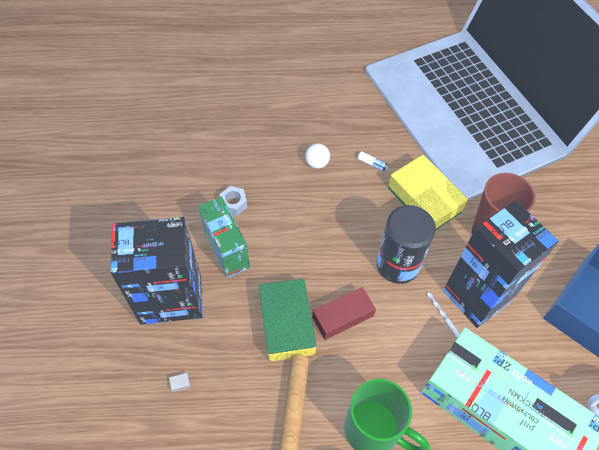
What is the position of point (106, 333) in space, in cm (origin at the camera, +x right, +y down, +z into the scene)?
(-27.3, 15.3, 88.0)

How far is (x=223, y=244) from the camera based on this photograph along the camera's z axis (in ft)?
2.843

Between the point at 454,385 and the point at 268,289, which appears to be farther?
the point at 268,289

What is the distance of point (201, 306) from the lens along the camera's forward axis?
35.20 inches

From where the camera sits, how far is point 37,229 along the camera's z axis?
96.2cm

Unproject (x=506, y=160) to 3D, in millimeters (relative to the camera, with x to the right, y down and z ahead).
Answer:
(340, -105, 1024)

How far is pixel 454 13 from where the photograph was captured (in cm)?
121.5

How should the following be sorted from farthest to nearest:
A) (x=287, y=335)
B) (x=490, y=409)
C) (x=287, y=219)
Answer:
(x=287, y=219), (x=287, y=335), (x=490, y=409)

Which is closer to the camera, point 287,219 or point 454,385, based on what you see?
point 454,385

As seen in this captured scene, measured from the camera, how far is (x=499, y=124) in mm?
1063

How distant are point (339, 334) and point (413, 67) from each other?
0.523 metres

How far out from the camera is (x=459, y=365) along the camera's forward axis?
798 millimetres

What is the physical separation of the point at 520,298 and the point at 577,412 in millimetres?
192

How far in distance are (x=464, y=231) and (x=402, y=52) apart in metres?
0.375

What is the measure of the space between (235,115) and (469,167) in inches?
15.94

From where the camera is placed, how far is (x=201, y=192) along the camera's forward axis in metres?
1.000

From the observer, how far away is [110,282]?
919 millimetres

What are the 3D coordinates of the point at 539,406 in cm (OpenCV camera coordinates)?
(29.8, 22.5, 77.4)

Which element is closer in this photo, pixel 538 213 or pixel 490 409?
pixel 490 409

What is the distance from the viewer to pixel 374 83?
1.115m

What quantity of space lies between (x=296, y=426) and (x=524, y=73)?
70.4cm

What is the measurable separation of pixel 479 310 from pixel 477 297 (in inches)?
0.95

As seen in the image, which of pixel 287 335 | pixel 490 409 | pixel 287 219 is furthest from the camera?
pixel 287 219
